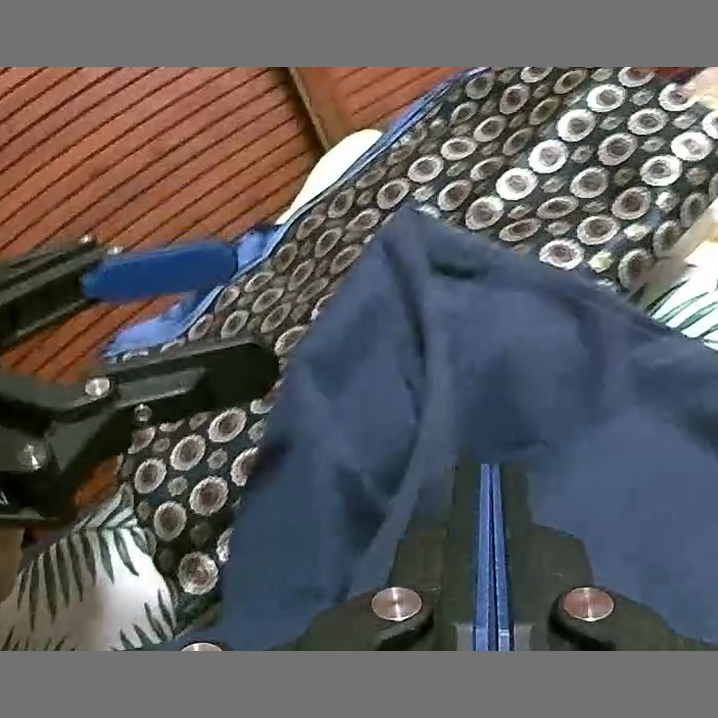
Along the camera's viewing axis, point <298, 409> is 21.6 centimetres out.
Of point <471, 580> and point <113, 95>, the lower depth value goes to point <471, 580>.
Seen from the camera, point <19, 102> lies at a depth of 64.3 centimetres.
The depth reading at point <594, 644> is 7.1 centimetres.
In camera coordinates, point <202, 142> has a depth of 77.9 centimetres.
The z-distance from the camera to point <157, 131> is 74.6 centimetres.
